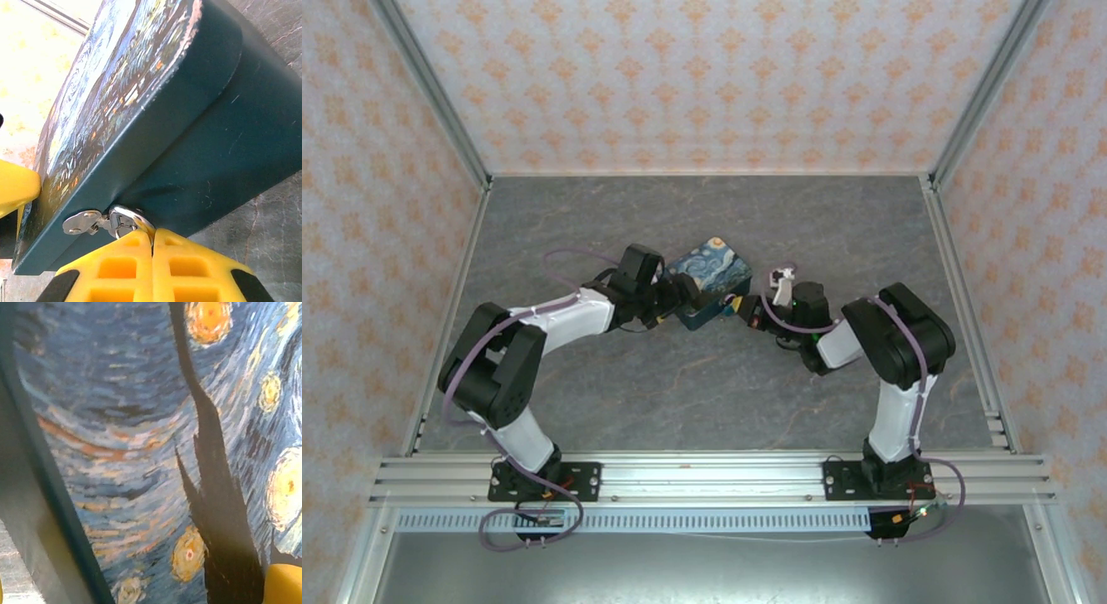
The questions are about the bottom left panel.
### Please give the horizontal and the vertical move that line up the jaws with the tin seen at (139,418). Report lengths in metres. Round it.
right: 0.00 meters, then up: 0.05 meters

